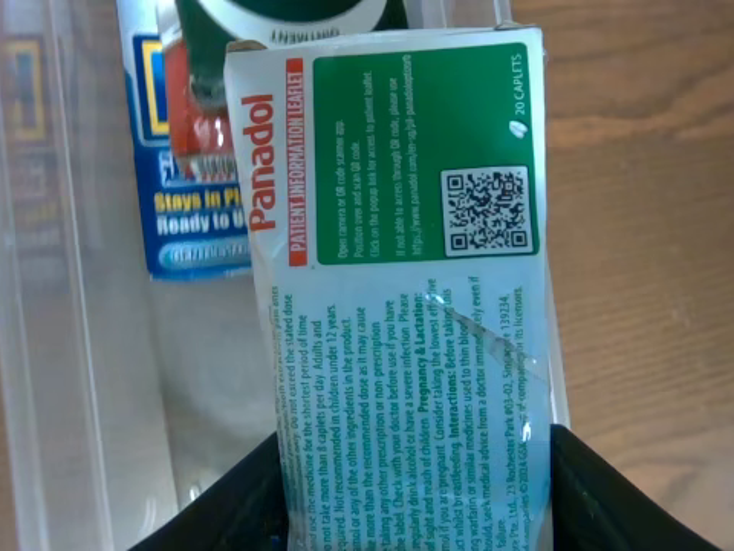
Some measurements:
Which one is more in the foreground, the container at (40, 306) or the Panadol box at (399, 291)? The Panadol box is the nearer one.
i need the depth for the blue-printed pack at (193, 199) Estimated at 18.5 cm.
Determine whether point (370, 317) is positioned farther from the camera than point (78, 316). no
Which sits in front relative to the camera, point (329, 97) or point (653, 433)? point (329, 97)
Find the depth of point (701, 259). Its depth is about 26.1 cm.
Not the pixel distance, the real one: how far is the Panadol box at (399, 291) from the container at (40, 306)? My estimate is 18.8 cm.
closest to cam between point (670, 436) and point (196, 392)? Point (196, 392) is closest.
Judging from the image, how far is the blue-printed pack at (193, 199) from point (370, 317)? Roughly 13.2 cm in a straight line.
